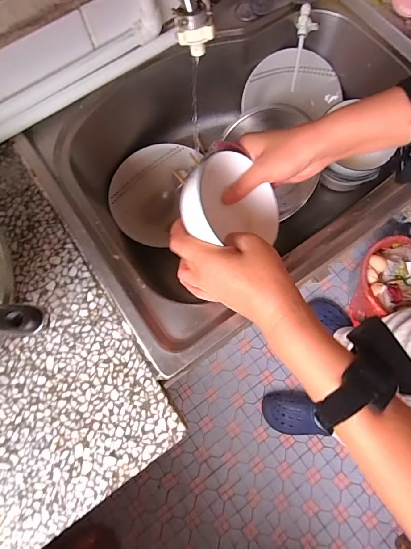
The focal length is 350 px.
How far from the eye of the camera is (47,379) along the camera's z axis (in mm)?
420

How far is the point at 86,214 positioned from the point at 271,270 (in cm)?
26.7

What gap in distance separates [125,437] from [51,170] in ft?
1.114

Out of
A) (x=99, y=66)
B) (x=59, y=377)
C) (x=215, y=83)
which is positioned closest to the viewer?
(x=59, y=377)

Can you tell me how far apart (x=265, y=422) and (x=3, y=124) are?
105.4 cm

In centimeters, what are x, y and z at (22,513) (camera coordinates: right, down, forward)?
(-18.9, 24.3, 39.5)

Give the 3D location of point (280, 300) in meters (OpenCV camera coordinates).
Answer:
(0.065, 0.021, 0.312)

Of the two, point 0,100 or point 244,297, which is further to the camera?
point 0,100

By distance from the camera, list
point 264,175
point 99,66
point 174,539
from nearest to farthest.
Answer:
1. point 264,175
2. point 99,66
3. point 174,539

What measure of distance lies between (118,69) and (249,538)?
48.54 inches

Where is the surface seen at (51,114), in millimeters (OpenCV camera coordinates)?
(-217, -226, 477)

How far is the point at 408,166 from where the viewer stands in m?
0.376

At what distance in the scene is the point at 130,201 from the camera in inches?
24.35

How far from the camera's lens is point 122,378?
0.421 meters

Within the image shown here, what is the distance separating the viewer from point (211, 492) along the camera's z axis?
1113 millimetres

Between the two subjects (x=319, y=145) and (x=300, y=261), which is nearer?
(x=319, y=145)

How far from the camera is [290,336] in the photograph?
30.5cm

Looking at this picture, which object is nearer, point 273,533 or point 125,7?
point 125,7

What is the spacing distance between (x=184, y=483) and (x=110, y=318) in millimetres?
879

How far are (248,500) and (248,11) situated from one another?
1.218 meters

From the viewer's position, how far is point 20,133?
47.1 cm

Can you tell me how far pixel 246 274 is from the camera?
1.072 feet

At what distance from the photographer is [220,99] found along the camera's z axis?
2.099 feet
